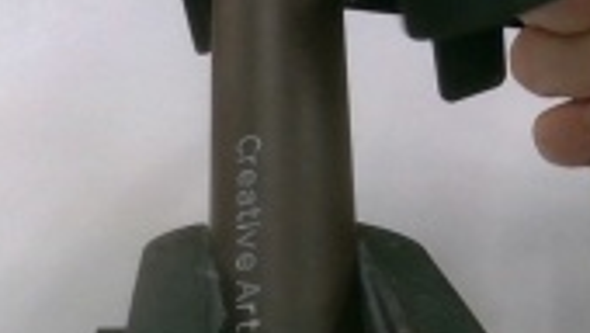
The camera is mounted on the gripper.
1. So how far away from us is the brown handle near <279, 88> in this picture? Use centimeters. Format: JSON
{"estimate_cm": 8.6}
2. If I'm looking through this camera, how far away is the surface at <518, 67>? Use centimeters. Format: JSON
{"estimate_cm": 19.4}
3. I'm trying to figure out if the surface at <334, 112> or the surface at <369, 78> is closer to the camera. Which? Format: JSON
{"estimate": "surface at <334, 112>"}
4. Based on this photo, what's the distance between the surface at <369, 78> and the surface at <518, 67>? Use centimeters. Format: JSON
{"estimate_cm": 24.1}
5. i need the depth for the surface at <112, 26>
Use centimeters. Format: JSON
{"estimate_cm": 48.7}
